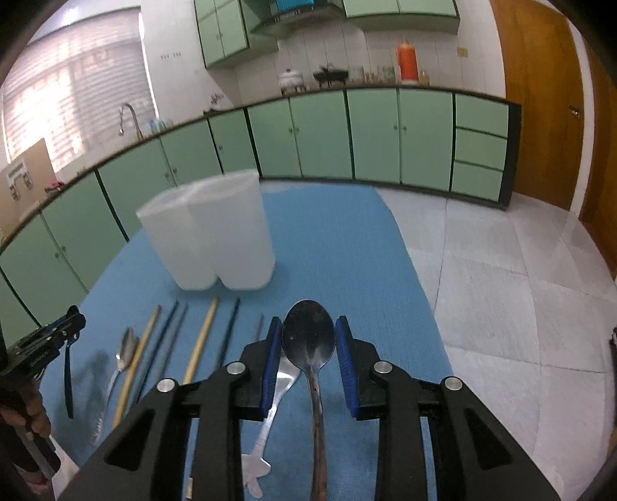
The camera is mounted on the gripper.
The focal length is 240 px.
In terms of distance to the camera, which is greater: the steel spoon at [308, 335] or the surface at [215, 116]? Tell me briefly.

Looks like the surface at [215, 116].

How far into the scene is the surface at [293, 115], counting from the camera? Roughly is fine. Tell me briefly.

It's roughly 5ft from the lens.

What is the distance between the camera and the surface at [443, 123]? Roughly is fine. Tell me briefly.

Around 4ft.

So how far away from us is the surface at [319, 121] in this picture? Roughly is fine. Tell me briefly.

5ft from the camera.

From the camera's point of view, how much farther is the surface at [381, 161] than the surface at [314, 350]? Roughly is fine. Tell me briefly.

It's 5ft farther away.

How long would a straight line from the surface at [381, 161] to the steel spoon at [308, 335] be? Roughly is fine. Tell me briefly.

~6ft

